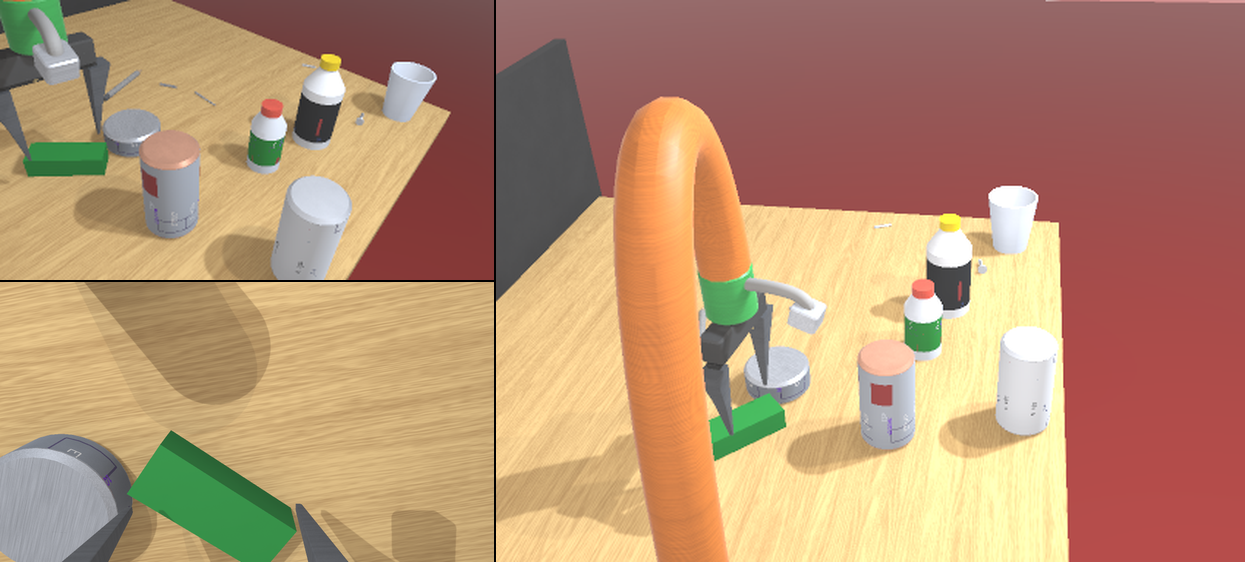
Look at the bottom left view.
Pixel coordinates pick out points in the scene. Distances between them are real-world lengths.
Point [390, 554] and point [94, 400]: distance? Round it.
24 centimeters
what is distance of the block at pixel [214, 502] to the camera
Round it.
Estimated at 20 centimeters.
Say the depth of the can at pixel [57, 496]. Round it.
Roughly 19 centimeters.
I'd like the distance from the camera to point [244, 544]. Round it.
It's about 21 centimeters away.
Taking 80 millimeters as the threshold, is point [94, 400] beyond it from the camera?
yes
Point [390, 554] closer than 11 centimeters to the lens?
no
